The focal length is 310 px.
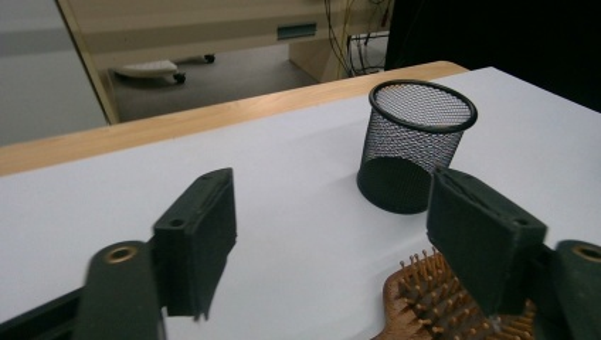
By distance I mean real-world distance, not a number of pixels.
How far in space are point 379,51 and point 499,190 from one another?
1931 millimetres

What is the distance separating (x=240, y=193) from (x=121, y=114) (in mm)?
1520

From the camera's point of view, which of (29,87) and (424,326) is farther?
(29,87)

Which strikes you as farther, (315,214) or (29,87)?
(29,87)

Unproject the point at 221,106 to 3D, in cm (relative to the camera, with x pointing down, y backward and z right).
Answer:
(-9.5, -46.5, -11.7)

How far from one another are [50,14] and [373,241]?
127.9cm

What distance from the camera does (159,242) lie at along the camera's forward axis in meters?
0.069

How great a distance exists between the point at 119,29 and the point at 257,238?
122.7 cm

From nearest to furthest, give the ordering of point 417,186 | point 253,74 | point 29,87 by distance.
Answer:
point 417,186 → point 29,87 → point 253,74

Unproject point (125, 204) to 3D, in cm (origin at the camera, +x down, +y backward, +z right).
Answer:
(3.3, -28.4, -16.2)

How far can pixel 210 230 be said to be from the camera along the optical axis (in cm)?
7.9

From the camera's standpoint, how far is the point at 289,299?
22.3cm

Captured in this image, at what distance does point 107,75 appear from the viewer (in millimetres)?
1457

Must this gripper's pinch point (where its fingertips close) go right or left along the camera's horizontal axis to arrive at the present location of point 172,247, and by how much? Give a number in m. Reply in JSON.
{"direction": "left", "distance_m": 0.039}

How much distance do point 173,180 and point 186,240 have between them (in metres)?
0.264

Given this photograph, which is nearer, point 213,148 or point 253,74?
point 213,148

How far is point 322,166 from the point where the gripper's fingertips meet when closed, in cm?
22.8

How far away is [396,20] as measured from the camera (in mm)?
1443

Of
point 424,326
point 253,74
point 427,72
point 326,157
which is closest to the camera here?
point 424,326

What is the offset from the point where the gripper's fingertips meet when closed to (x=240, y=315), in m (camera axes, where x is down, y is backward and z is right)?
(0.095, -0.100, -0.052)

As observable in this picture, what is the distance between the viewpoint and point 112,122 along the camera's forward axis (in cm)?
130.2

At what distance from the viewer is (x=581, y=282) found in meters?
0.055

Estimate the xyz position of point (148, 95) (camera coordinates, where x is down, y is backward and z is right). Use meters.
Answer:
(-0.407, -1.686, -0.835)

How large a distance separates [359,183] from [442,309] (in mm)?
144

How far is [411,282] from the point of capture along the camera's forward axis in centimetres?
21.5

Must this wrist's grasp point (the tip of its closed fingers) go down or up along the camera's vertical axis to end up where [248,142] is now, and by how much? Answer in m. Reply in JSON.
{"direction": "up", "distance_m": 0.039}

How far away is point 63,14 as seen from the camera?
1.020 m
